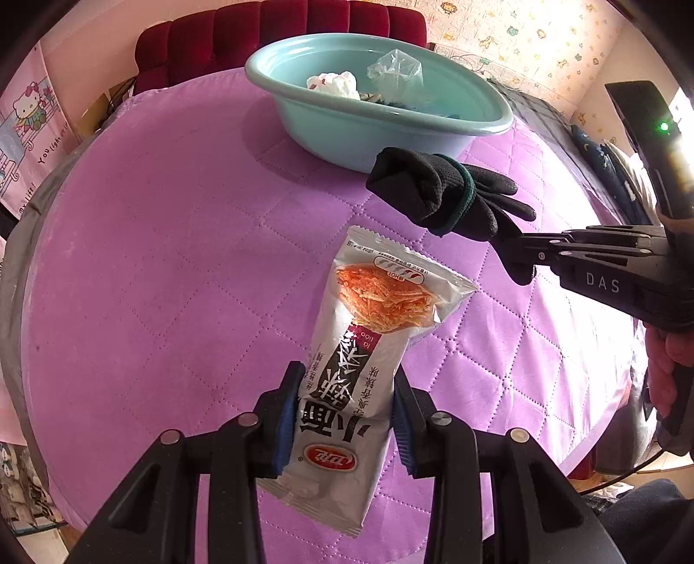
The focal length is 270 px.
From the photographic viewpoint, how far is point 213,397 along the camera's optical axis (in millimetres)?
137

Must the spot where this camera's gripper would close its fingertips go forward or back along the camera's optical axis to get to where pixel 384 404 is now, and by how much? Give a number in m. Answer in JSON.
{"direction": "back", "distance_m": 0.035}

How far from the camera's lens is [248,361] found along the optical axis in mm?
148

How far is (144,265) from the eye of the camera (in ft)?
0.520

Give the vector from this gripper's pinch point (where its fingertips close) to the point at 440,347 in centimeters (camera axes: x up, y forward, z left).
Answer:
(0.4, 3.2, -6.4)

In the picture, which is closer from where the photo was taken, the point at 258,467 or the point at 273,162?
the point at 258,467

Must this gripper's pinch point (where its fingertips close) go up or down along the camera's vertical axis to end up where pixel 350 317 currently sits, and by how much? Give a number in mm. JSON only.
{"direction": "up", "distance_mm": 28}

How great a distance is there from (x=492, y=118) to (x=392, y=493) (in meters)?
0.319

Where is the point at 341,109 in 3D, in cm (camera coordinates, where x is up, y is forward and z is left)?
(9.3, 10.6, 0.0)

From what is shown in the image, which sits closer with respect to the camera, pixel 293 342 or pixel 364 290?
pixel 364 290

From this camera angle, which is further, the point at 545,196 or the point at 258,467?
the point at 545,196

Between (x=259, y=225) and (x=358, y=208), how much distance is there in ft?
0.247

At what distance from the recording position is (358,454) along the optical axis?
0.087 metres

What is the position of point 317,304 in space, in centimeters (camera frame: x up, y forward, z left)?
(-0.2, 16.5, 1.6)

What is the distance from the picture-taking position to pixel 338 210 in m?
0.195

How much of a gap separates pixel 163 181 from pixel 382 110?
20.4cm

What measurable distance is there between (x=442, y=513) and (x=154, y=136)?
38.1cm

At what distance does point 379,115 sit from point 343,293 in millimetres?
88

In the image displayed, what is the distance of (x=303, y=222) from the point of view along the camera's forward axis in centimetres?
18.7

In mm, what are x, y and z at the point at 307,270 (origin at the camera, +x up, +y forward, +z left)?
(19, 173, 23)

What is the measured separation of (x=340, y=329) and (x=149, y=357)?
0.428 feet

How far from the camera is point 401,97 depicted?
210mm

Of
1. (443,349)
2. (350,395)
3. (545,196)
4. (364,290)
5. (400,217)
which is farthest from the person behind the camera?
(545,196)

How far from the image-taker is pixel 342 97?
0.103m

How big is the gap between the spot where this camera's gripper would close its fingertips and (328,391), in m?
0.035

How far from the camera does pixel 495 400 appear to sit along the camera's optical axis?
0.498ft

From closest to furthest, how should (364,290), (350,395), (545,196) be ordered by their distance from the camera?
(350,395)
(364,290)
(545,196)
